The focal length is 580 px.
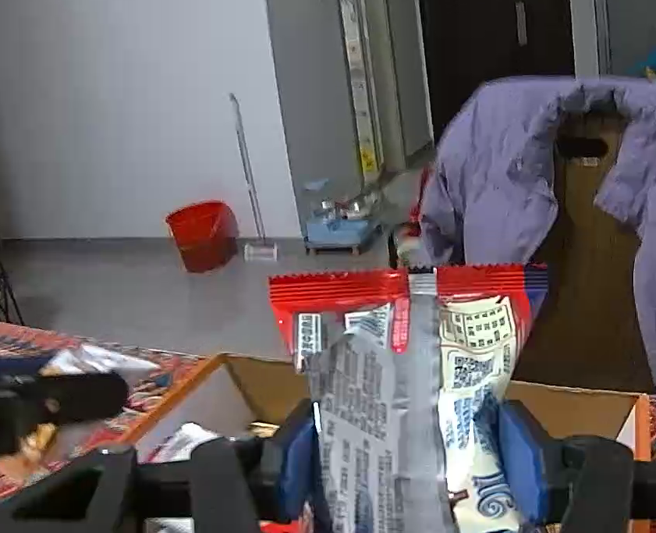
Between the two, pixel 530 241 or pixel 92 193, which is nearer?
pixel 530 241

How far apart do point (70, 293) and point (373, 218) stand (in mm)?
1699

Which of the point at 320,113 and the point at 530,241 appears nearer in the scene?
the point at 530,241

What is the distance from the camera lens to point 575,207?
934mm

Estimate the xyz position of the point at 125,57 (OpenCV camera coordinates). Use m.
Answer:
(-1.132, -1.127, 2.903)

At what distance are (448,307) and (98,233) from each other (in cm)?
372.3

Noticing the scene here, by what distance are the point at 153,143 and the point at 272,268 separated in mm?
1011

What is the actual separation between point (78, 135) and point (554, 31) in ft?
11.220

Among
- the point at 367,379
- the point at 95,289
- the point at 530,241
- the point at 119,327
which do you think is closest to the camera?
the point at 367,379

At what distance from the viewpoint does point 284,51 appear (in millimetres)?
2663

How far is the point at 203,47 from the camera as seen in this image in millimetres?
2691

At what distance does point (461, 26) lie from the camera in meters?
4.173

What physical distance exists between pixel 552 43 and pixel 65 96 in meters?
3.444

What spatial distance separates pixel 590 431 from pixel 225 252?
2741 mm

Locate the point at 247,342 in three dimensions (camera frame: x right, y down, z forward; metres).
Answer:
(-0.314, 0.293, 2.226)

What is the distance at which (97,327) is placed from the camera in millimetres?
2556

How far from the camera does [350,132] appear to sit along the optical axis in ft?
11.119

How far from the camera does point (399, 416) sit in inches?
5.06

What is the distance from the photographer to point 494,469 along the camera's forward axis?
0.118 meters

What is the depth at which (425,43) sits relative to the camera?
4.355 m

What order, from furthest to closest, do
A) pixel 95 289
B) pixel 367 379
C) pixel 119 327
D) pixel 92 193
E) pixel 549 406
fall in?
pixel 92 193, pixel 95 289, pixel 119 327, pixel 549 406, pixel 367 379

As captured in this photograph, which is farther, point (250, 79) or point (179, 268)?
point (179, 268)

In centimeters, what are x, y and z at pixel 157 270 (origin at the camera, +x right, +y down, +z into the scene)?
(-93.3, 1.9, 307.0)
